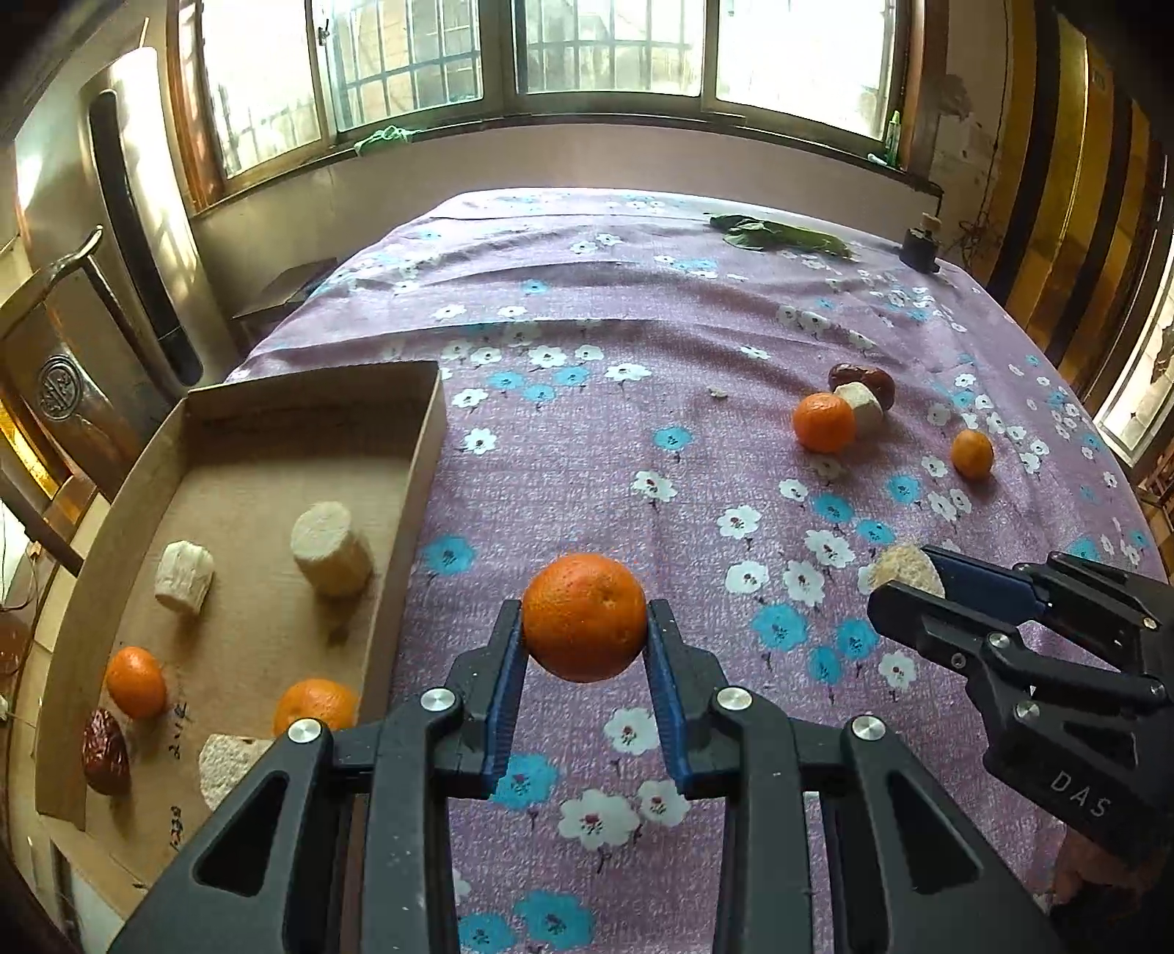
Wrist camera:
Input: If the orange @ (585, 614) rolls and bumps the pale cut chunk @ (332, 555), does the pale cut chunk @ (332, 555) get pushed right or left as the camera sees it?
(1) left
(2) right
Output: (1)
Input: After a 90-degree clockwise rotation of the image, is the orange @ (585, 614) positioned below or above the pale cut chunk @ (332, 555)?
(1) above
(2) below
Output: (2)
Input: Suppose one were moved onto the camera's line of sight to the other, both keeping their distances. Which of the orange @ (585, 614) or the pale cut chunk @ (332, 555) would be blocked?
(1) the orange
(2) the pale cut chunk
Output: (2)
Input: Is a leftward sweep from the image centre the one that risks meeting the cardboard box @ (246, 455)?
(1) yes
(2) no
Output: (1)
